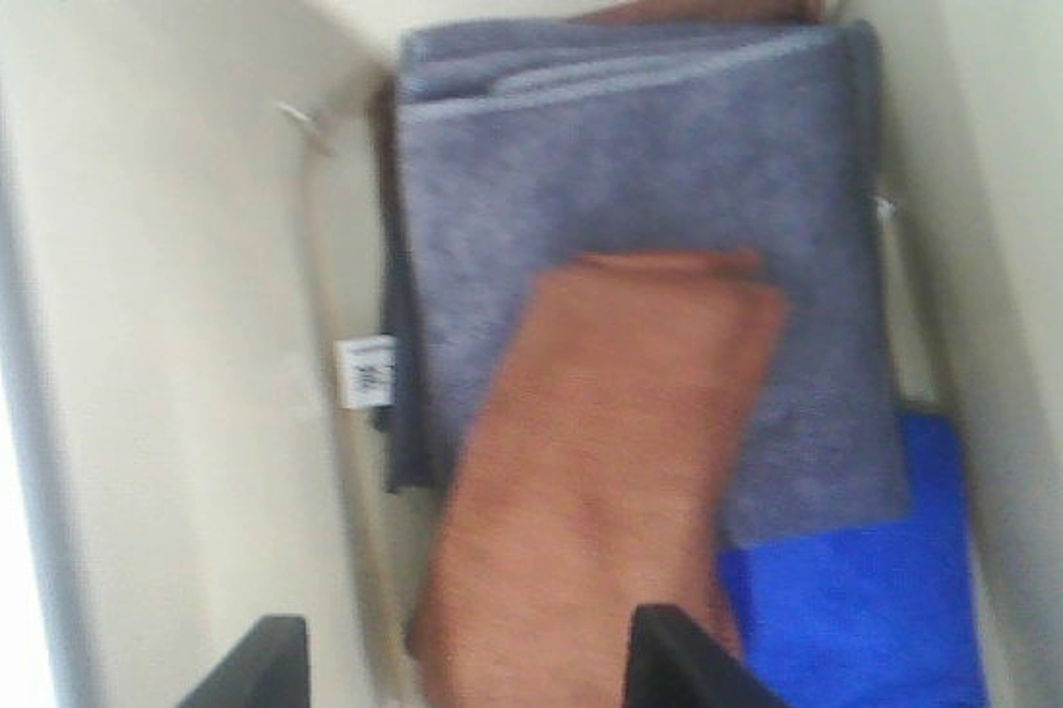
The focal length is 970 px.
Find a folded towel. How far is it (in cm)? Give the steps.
Pixel: (603, 467)
Edges: (453, 485), (716, 521)
Size in the image = sqrt((716 - 453)^2 + (521 - 485)^2) = 265 px
Real size ≈ 8.7 cm
Depth = focal length * real size / size in the image = 970 * 8.7 / 265 = 31.8 cm
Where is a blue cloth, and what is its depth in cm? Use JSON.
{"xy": [864, 637], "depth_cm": 34.6}
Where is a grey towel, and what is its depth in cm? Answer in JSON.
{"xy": [614, 153], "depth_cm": 35.5}
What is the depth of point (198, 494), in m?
0.278
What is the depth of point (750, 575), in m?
0.353
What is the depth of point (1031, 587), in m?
0.336
